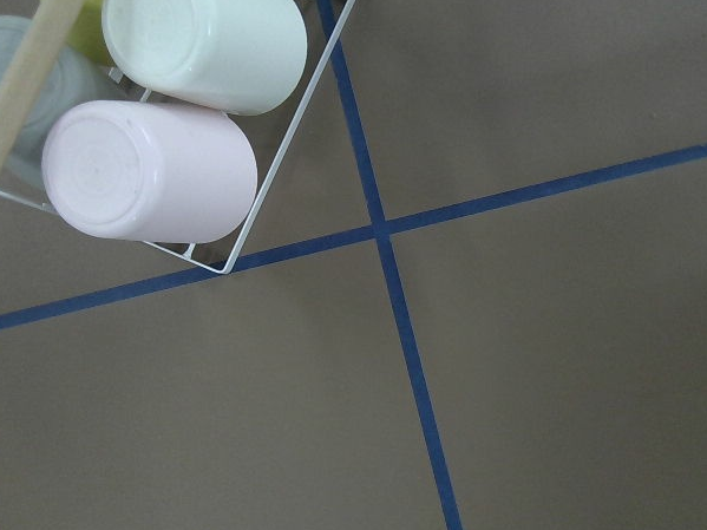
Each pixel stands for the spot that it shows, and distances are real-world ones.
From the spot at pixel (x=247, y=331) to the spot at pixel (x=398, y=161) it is 6.3 in.
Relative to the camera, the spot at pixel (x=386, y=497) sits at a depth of 14.7 in.
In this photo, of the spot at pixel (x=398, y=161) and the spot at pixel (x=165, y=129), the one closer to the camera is the spot at pixel (x=165, y=129).
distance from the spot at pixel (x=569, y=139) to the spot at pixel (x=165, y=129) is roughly 10.9 in
